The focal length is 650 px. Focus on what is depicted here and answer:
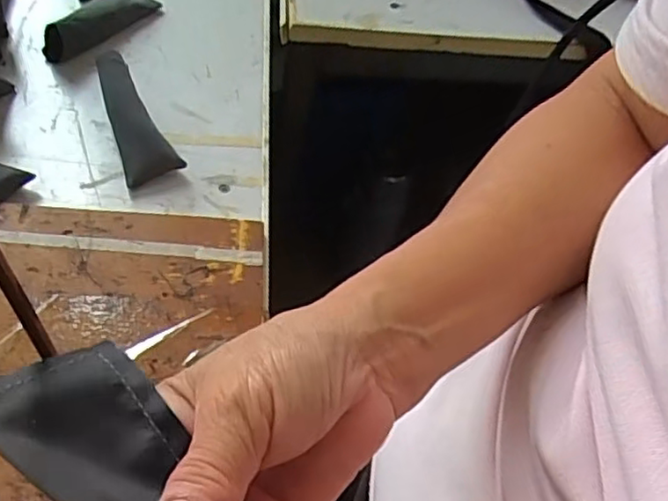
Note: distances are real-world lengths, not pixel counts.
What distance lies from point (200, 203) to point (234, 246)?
50mm

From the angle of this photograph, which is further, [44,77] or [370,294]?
[44,77]

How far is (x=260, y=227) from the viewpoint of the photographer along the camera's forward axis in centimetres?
42.2

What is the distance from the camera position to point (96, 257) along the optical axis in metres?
0.386

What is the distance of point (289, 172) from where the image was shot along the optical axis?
2.827 ft

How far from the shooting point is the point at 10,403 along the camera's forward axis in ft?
0.638

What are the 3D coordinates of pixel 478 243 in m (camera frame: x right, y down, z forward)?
(0.056, -0.002, 0.274)

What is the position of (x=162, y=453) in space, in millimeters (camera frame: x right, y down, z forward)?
(-55, 65, 198)

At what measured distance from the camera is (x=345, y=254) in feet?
3.069

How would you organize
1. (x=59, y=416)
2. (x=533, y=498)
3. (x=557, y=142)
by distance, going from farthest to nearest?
1. (x=557, y=142)
2. (x=533, y=498)
3. (x=59, y=416)

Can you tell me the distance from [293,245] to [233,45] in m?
0.411

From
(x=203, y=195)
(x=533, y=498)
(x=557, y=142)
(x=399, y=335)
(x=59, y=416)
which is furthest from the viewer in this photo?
(x=203, y=195)

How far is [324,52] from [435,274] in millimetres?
385

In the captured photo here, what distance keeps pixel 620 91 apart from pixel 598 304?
0.120 m

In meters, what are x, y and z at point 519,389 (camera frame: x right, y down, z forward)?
(0.079, 0.061, 0.295)

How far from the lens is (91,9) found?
498mm

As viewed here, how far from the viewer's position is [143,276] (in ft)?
1.269

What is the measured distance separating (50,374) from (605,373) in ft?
0.628

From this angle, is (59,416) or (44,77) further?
(44,77)

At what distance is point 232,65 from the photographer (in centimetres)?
51.9

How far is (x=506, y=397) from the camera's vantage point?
300mm
